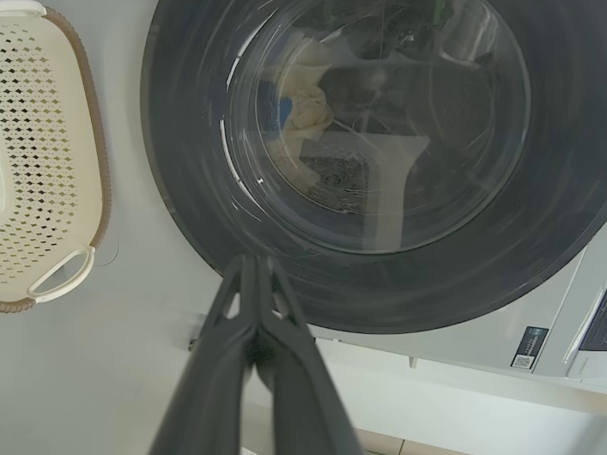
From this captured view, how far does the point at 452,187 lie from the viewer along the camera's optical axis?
488 millimetres

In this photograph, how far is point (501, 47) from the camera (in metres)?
0.413

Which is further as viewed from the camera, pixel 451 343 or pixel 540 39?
pixel 451 343

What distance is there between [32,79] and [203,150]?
22.0 cm

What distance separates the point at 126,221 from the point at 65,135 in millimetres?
135

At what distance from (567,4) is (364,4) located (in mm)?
172

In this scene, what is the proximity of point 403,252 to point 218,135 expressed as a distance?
0.849 feet

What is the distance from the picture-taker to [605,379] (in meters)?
0.561

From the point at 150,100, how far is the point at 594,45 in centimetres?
41.7

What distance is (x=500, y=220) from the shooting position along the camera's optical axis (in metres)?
0.451

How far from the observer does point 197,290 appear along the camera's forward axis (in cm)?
57.5

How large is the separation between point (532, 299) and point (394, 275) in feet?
0.518

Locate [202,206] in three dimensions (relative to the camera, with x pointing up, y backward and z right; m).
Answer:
(0.025, -0.489, -0.121)

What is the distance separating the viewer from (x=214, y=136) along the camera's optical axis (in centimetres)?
49.1

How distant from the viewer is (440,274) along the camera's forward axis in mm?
485

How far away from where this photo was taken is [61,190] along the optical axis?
51.6 cm

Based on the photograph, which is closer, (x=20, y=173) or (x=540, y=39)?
(x=540, y=39)

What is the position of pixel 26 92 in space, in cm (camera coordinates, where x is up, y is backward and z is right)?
(16.2, -45.5, -33.2)

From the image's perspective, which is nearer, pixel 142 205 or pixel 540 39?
pixel 540 39

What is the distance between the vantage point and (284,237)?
1.755ft

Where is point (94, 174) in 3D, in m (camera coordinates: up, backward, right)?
(0.068, -0.516, -0.272)
